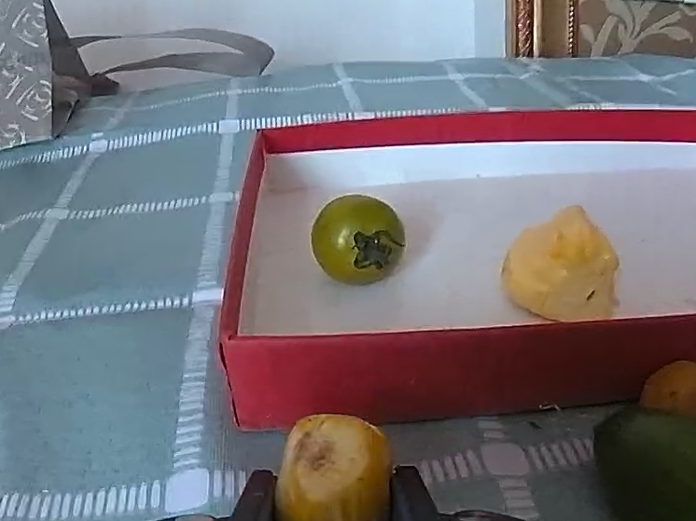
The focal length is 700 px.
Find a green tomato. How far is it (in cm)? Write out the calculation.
Pixel: (353, 235)
Edges: (311, 239), (404, 239)
Apparent span = 404 - 311 = 93 px
Real span ≈ 3.4 cm
Distance from the camera = focal length · real span / apparent span = 700 · 3.4 / 93 = 25.6 cm
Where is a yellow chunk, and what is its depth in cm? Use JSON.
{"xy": [561, 265], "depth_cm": 22.7}
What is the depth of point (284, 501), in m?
0.129
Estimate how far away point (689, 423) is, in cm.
15.8
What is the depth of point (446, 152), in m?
0.344
